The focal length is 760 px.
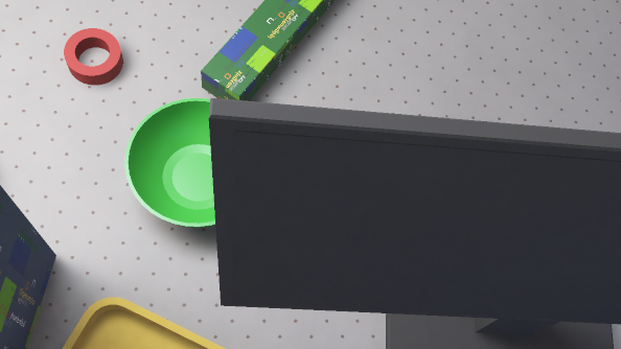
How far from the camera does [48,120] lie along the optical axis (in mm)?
737

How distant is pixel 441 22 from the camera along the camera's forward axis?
823 mm

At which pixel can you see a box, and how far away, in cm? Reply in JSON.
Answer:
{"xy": [274, 28], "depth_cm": 75.8}

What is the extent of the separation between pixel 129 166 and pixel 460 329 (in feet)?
1.097

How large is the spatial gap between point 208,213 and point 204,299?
0.259 feet

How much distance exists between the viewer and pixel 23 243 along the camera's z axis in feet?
1.955

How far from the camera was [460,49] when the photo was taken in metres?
0.813

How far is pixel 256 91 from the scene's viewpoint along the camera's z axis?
76.7 cm

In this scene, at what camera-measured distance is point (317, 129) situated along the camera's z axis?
27.4cm

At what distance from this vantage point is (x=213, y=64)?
0.737 meters

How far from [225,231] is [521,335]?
1.322 feet

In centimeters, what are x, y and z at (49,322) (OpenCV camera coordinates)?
(-22.5, 12.8, 66.8)

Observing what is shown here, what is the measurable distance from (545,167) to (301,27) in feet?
1.655

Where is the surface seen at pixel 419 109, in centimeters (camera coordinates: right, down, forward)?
(11.3, -6.8, 78.1)

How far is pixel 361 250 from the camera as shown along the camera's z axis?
41.5 centimetres

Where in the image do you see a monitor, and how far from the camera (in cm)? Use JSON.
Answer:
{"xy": [512, 249], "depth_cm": 40.3}
